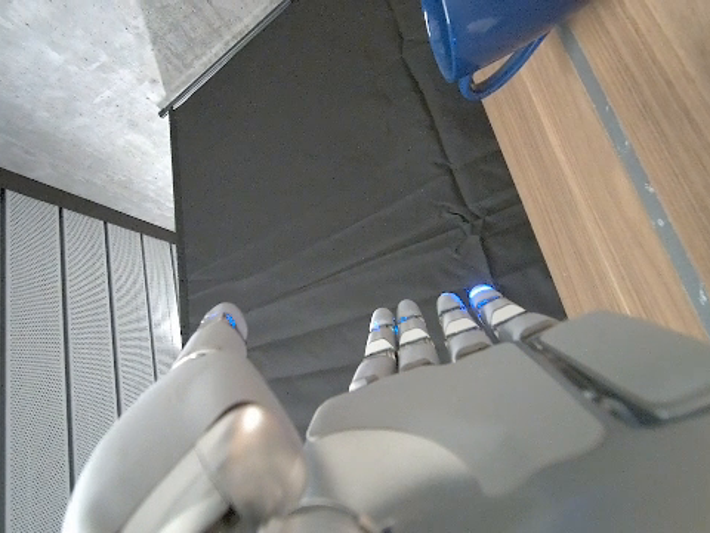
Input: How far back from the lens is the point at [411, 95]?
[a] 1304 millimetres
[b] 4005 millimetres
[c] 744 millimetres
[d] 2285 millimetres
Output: [c] 744 millimetres
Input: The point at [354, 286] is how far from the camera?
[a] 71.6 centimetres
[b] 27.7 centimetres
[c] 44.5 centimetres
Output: [a] 71.6 centimetres
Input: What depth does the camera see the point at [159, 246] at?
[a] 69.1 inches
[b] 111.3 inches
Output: [a] 69.1 inches
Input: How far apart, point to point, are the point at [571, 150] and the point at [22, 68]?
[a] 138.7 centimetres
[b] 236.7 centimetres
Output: [a] 138.7 centimetres
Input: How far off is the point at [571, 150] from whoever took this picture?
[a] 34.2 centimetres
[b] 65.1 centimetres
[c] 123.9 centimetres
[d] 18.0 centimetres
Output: [a] 34.2 centimetres
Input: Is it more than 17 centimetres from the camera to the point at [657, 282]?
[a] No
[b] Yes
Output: [b] Yes
